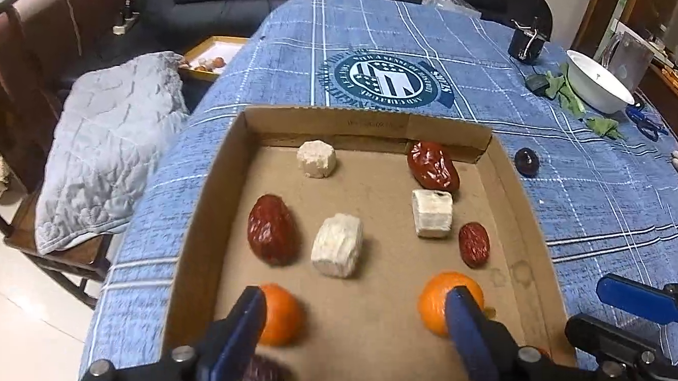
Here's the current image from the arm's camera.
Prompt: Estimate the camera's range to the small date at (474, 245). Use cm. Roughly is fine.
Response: 18

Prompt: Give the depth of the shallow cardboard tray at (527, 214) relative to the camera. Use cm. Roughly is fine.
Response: 19

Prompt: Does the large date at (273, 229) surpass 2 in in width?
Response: no

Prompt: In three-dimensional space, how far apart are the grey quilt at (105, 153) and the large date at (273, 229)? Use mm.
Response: 499

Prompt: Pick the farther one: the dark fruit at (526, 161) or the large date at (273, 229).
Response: dark fruit

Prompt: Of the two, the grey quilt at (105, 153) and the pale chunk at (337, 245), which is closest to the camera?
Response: pale chunk

